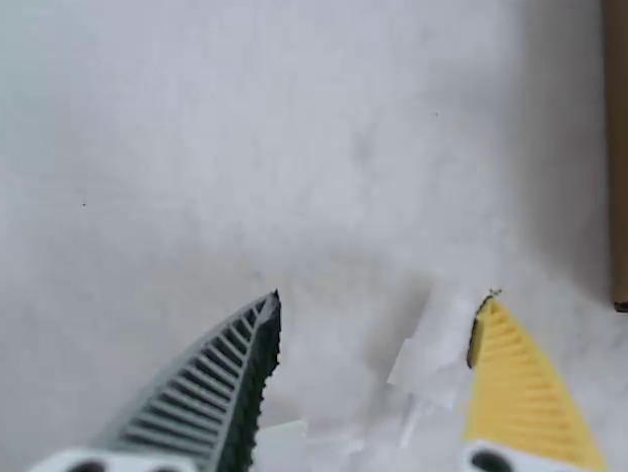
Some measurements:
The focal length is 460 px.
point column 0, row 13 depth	0.229 m
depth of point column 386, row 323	0.175 m
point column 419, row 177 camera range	0.188 m
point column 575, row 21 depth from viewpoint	0.201 m
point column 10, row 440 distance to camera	0.175 m
